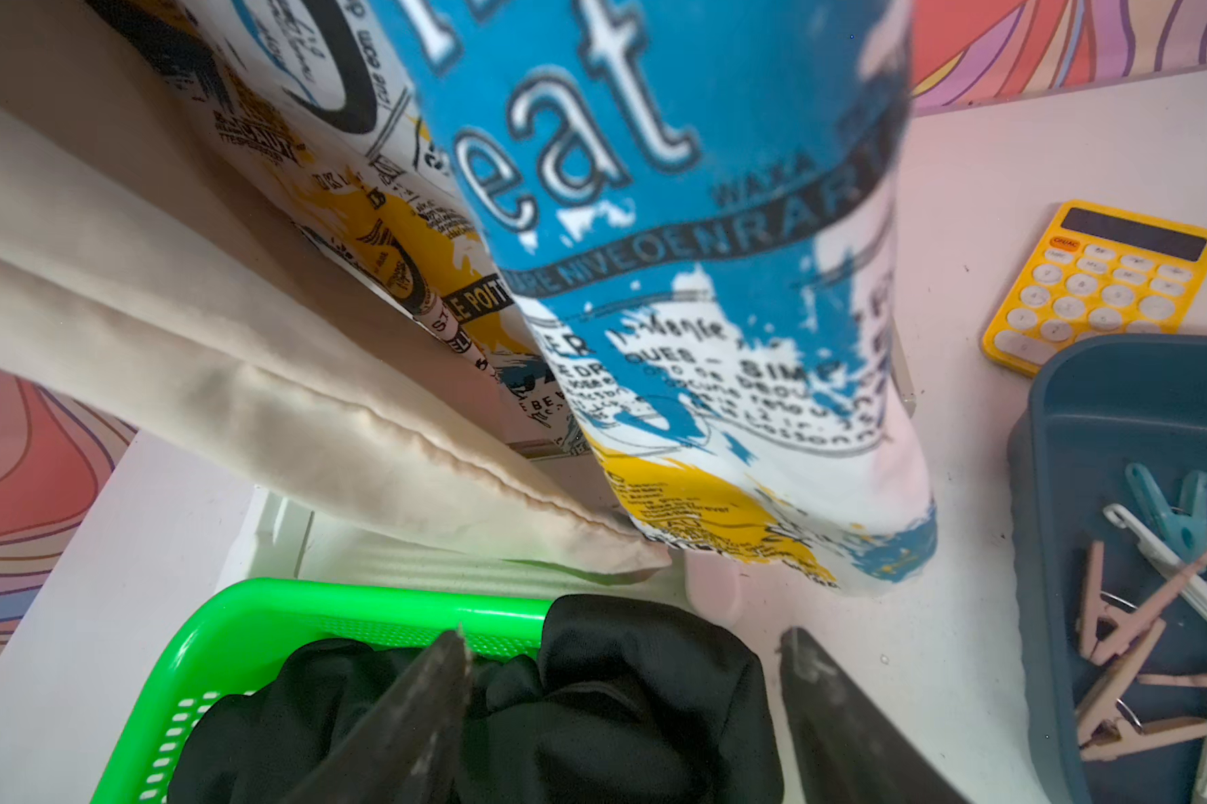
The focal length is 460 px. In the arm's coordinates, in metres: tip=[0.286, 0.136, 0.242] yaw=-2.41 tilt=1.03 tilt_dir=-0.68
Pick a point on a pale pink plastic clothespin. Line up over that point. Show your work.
Pale pink plastic clothespin: at (1131, 621)
Spot straight below the gripper: (693, 677)
Gap right in the picture ≈ 0.214 m
Gap up in the picture ≈ 0.027 m
Picture right, in the arm's axes = (cos(yaw), sin(yaw)) = (cos(-2.41), sin(-2.41)) = (-0.744, -0.668)
Picture up, in the arm's axes = (-sin(yaw), cos(yaw)) = (0.668, -0.744)
Move = gap right × picture right + gap up × picture up = 0.214 × (-0.744, -0.668) + 0.027 × (0.668, -0.744) = (-0.141, -0.163) m
Target = tip + move = (0.286, 0.136) + (-0.141, -0.163) = (0.145, -0.027) m
Distance to move = √((-0.141)² + (-0.163)²) = 0.216 m
Lined up to begin with (within 0.02 m)? 0.216 ≥ 0.02, so no
